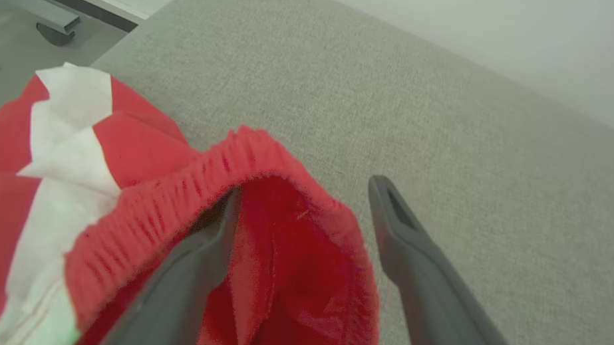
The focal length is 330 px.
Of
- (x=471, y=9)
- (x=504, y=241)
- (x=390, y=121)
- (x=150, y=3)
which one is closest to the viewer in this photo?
(x=504, y=241)

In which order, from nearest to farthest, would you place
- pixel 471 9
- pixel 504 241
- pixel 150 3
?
pixel 504 241, pixel 471 9, pixel 150 3

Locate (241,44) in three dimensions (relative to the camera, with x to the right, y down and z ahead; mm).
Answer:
(-59, -117, 295)

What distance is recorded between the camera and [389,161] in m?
0.24

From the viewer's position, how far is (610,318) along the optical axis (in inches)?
8.17

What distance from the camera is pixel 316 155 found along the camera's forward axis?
231 mm

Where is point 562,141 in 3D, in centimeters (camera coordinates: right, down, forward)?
(25.4, -3.1, 31.6)

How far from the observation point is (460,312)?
2.51 inches

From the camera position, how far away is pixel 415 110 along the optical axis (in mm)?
287

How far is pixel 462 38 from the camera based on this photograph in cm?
46.5

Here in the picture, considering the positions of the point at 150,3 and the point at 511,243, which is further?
the point at 150,3

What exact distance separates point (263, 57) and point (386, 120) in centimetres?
12.3

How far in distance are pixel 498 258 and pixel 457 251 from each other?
0.03 meters

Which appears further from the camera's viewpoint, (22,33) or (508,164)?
(22,33)

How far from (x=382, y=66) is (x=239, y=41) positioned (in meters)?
0.14

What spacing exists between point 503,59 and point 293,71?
0.36 metres

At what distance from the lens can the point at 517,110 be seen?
1.078ft

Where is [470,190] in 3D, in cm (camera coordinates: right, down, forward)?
(12.4, 1.4, 24.4)

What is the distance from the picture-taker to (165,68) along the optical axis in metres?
0.26

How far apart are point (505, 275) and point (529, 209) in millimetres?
69

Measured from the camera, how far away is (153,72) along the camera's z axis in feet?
0.83

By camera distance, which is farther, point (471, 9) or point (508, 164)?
point (471, 9)

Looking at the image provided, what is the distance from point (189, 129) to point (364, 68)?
0.17m
